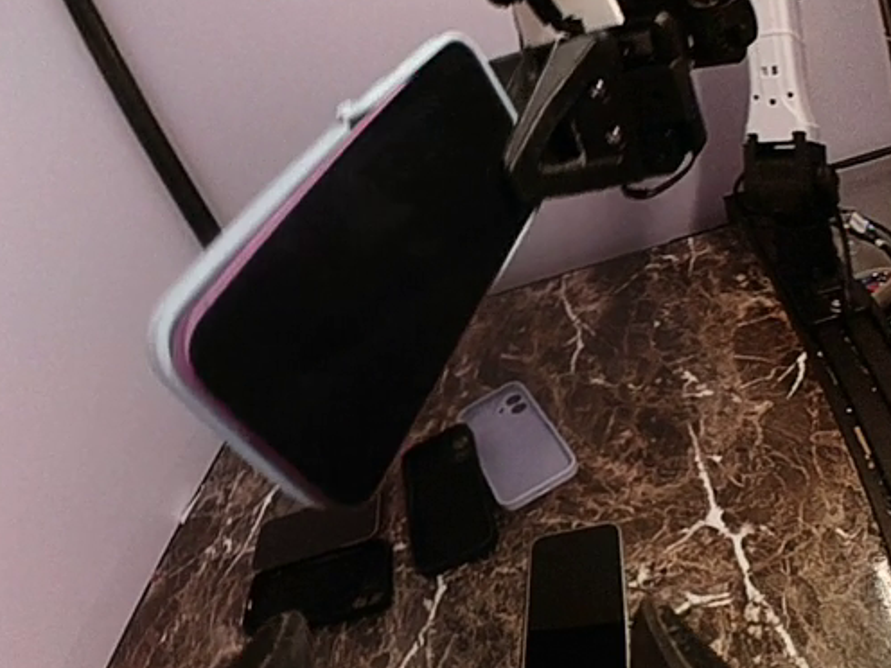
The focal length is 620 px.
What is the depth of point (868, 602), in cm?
29.2
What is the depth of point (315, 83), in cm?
76.5
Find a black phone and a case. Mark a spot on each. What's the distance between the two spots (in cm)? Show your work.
Black phone: pixel (335, 588), depth ≈ 49.0 cm
Case: pixel (527, 457), depth ≈ 53.5 cm
Offset in the image plane ≈ 20.0 cm
Depth offset = 53.5 - 49.0 = 4.5 cm
Distance = √(offset in the image plane² + depth offset²) = √(20.0² + 4.5²) = 20.5 cm
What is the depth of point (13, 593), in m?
0.465
